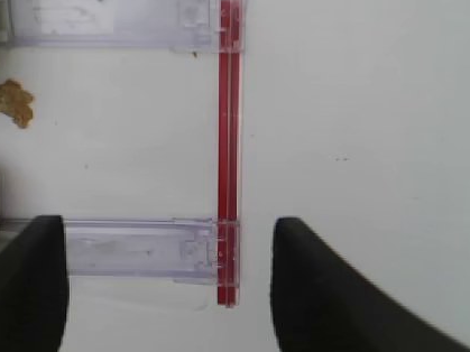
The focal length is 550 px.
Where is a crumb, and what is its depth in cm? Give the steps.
Position in the image: (8, 100)
Edges: (4, 114), (20, 85)
Size in the image = √((20 − 4)² + (114 − 85)²) = 33 px
Actual size ≈ 1.8 cm
Distance from the camera = focal length × actual size / size in the image = 550 × 1.8 / 33 = 30.0 cm
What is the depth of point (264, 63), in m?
0.273
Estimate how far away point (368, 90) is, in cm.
27.3
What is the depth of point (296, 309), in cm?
10.2
